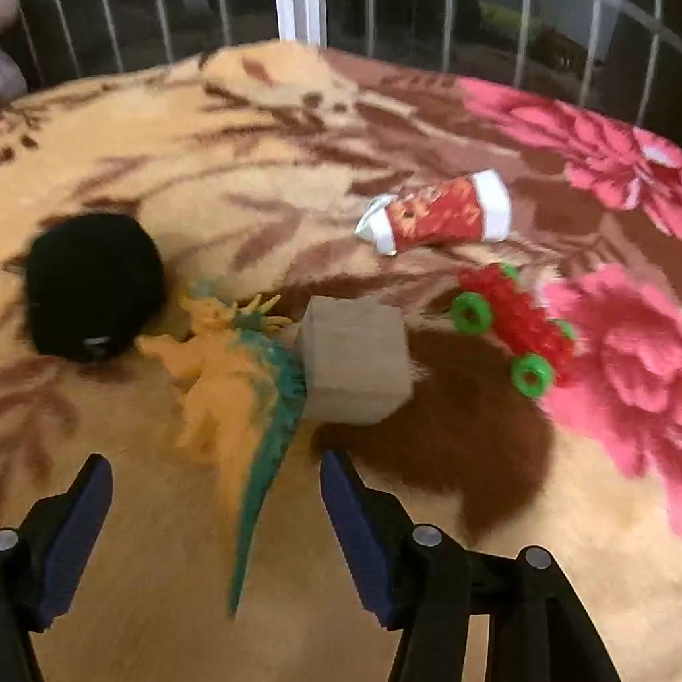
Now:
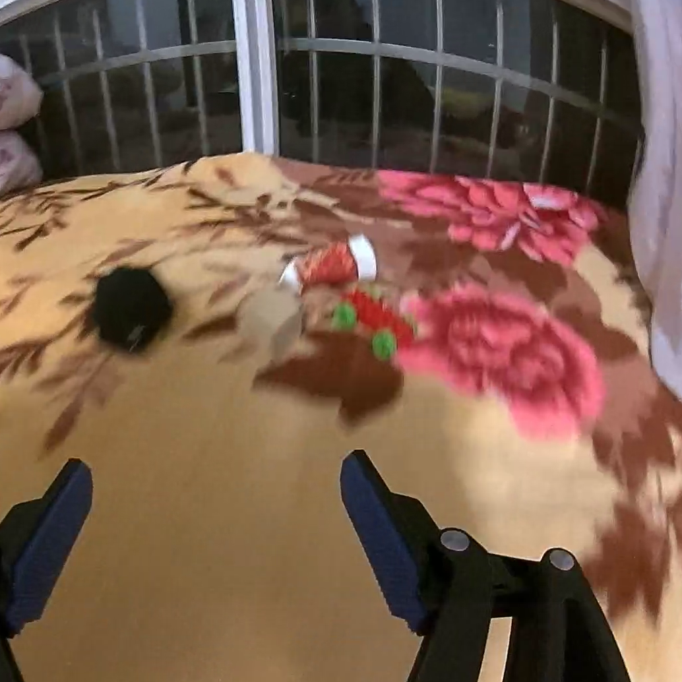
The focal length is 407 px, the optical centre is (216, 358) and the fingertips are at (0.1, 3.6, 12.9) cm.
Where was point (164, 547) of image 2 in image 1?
out of view
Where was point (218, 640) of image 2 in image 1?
out of view
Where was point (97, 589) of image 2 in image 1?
out of view
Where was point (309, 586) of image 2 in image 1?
out of view
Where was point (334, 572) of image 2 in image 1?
out of view
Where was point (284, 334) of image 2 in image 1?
[376, 352]
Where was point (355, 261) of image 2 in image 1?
[482, 212]
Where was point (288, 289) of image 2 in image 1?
[370, 248]
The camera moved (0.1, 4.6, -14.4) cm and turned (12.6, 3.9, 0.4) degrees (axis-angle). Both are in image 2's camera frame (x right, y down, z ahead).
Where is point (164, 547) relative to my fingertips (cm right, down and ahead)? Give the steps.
Same point in image 1: out of view, so can't triangulate
Depth ≈ 17.3 cm
Right of the camera ≈ -2.4 cm
Down from the camera ≈ 8.8 cm
From the fingertips = (right, down, depth) - fingertips = (-2.4, 8.8, 17.3) - (0.1, 3.6, 12.9) = (-2.5, 5.2, 4.4) cm
Between the fingers? no
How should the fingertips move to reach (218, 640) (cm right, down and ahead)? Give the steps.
Same point in image 1: out of view, so can't triangulate
Depth ≈ 13.7 cm
Right of the camera ≈ 0.1 cm
Down from the camera ≈ 11.5 cm
From the fingertips = (right, down, depth) - fingertips = (0.1, 11.5, 13.7) - (0.1, 3.6, 12.9) = (0.0, 7.9, 0.8) cm
Between the fingers? no
